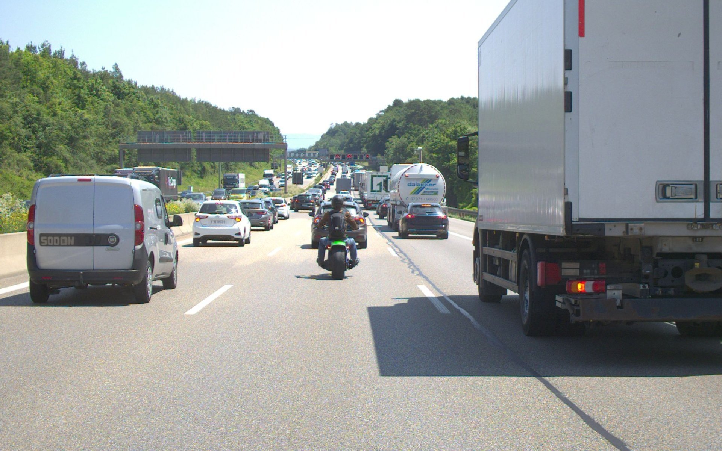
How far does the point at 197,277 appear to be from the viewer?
2480 centimetres

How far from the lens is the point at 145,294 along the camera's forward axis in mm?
18318

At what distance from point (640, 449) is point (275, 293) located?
13.3 metres

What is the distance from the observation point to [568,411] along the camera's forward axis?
9400 millimetres

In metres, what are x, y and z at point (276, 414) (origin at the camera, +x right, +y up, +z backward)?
(-0.58, -1.36, -9.09)

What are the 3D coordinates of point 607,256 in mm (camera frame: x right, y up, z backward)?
(2687, -383, -13899)

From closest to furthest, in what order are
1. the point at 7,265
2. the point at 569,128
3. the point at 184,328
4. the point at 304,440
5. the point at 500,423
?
the point at 304,440
the point at 500,423
the point at 569,128
the point at 184,328
the point at 7,265

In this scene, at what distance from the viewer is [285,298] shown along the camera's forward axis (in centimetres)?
2000

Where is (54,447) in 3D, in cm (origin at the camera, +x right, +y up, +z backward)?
(-189, -139, -800)

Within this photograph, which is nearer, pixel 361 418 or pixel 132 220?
pixel 361 418

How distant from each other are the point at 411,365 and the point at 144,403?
10.5 feet

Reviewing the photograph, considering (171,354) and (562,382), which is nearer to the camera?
(562,382)

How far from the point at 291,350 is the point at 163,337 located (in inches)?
75.2

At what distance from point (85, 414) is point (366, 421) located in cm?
199

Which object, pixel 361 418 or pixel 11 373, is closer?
pixel 361 418

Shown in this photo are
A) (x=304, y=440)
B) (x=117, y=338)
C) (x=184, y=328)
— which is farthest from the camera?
(x=184, y=328)

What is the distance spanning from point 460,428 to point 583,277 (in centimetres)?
301

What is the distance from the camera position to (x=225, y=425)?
8750 mm

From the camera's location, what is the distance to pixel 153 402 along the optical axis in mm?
9639

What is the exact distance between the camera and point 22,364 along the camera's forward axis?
470 inches

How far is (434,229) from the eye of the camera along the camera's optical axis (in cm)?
5098

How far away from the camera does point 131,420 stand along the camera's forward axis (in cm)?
884

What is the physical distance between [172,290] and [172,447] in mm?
13688
